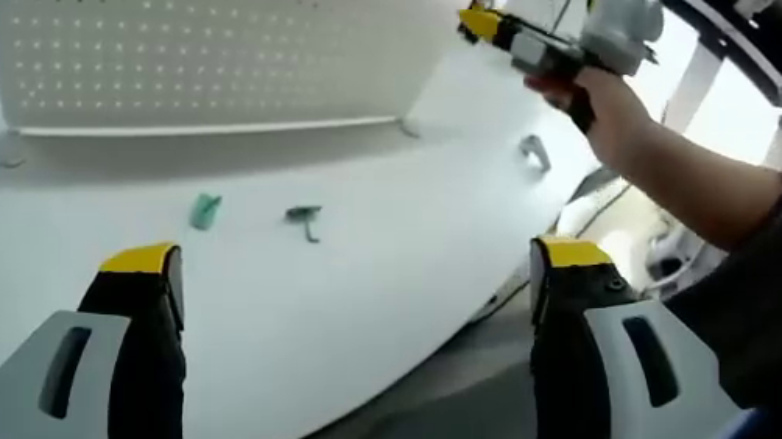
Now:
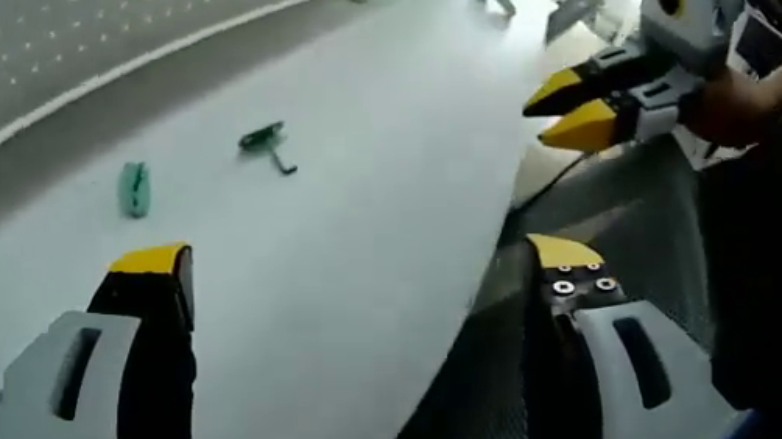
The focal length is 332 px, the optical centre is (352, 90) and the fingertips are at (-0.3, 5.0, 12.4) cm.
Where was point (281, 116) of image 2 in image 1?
[323, 203]
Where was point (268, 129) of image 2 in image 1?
[310, 208]
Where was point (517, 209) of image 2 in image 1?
[473, 322]
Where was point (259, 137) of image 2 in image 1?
[301, 211]
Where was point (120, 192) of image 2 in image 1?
[192, 209]
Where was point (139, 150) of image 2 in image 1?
[213, 188]
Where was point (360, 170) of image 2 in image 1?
[366, 258]
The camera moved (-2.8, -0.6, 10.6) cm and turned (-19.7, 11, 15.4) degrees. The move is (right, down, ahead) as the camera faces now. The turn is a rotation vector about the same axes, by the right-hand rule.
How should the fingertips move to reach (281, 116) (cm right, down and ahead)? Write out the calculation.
In image 1: (323, 203)
Lens distortion: too large to triangulate
Depth ≈ 31.0 cm
Right of the camera = (x − centre x) × depth ÷ focal length = (281 − 352) × 31.0 ÷ 332 = -6.6 cm
Down from the camera = (y − centre y) × depth ÷ focal length = (116 − 90) × 31.0 ÷ 332 = 2.4 cm
From the fingertips = (right, down, depth) − fingertips = (-6.6, 2.4, 31.0) − (-0.3, 5.0, 12.4) = (-6.3, -2.6, 18.6) cm
Between the fingers? no
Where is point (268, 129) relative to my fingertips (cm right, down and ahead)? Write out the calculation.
In image 1: (310, 208)
Lens distortion: too large to triangulate
Depth ≈ 27.4 cm
Right of the camera ≈ -7.1 cm
Down from the camera ≈ 3.3 cm
From the fingertips = (right, down, depth) − fingertips = (-7.1, 3.3, 27.4) − (-0.3, 5.0, 12.4) = (-6.8, -1.7, 15.0) cm
Between the fingers? no
